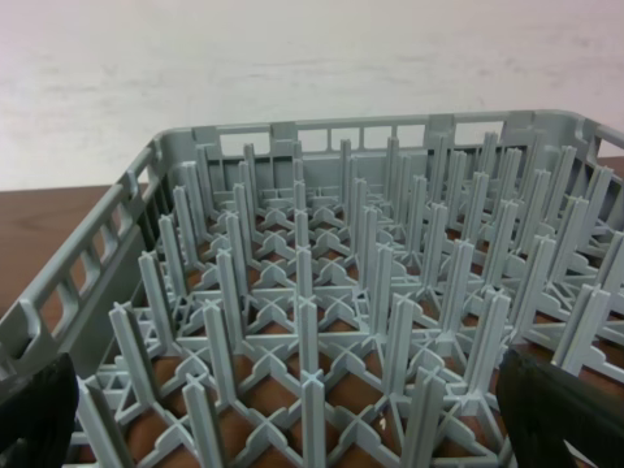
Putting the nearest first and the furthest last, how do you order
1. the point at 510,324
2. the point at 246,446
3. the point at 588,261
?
the point at 246,446
the point at 510,324
the point at 588,261

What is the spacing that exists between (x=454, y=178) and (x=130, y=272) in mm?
341

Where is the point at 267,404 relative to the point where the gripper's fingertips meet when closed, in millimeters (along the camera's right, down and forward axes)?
(-23, 79, 185)

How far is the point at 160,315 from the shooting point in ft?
0.993

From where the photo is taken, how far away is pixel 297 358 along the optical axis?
308 millimetres

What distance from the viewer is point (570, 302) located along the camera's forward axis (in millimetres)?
358

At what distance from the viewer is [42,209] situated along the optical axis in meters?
0.539

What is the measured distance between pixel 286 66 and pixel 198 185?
0.678 ft

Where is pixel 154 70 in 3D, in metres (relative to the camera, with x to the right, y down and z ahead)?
(-0.204, -0.211, 0.530)

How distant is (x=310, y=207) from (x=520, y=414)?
42.5 centimetres

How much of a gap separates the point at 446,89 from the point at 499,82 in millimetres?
70

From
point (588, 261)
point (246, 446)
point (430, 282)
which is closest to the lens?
point (246, 446)

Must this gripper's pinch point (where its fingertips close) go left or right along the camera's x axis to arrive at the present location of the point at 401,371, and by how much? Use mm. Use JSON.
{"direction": "right", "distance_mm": 61}

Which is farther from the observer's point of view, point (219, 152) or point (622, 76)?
point (622, 76)

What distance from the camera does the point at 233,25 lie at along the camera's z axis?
0.513 metres

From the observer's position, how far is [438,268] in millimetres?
376

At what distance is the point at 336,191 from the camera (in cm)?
52.2

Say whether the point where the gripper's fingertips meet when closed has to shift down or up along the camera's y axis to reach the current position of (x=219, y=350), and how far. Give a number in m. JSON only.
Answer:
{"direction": "down", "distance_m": 0.035}

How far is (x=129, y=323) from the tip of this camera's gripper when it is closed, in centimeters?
16.8

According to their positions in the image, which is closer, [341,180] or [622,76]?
[341,180]

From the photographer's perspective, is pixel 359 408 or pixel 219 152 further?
pixel 219 152

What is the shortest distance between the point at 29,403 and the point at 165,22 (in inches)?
21.07

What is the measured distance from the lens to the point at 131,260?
36.4 centimetres

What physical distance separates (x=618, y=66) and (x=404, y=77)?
0.277 metres

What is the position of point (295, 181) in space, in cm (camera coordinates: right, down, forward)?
(-1.9, -5.9, 47.2)

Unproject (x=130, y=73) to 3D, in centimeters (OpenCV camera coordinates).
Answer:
(-23.5, -20.8, 52.9)

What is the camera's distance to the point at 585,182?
0.472 meters
